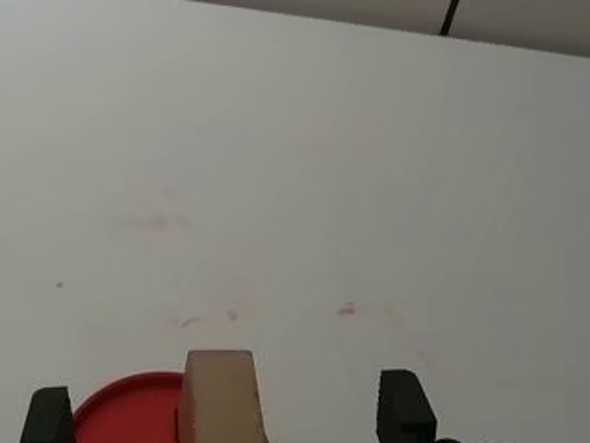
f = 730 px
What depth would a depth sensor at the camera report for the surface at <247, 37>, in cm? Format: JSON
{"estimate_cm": 41.8}
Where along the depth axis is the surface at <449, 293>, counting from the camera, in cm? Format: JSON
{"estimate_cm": 31.4}
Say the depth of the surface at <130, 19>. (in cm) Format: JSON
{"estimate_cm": 40.8}
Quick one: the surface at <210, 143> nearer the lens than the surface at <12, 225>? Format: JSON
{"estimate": false}
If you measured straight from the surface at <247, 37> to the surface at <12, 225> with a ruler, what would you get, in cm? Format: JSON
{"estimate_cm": 19.0}
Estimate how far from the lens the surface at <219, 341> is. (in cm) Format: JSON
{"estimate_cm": 27.2}
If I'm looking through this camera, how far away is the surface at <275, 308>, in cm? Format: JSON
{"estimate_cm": 28.8}
